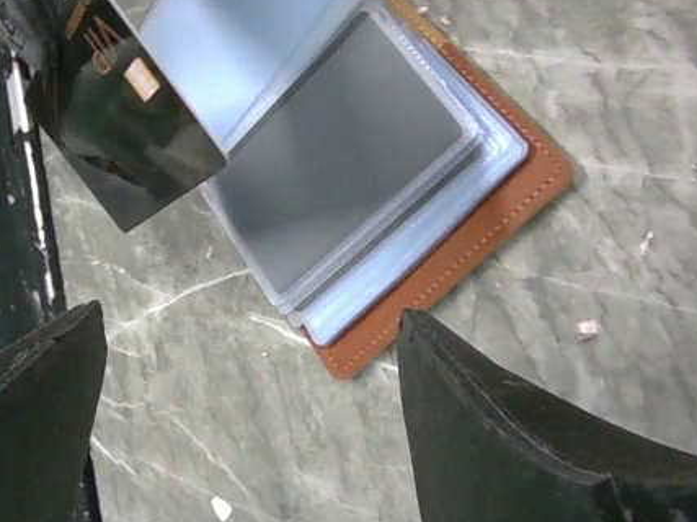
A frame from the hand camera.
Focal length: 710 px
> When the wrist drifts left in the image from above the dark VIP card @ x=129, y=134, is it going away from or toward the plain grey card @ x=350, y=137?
Away from
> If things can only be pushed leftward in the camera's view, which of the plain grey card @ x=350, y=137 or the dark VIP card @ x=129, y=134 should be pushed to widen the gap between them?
The dark VIP card
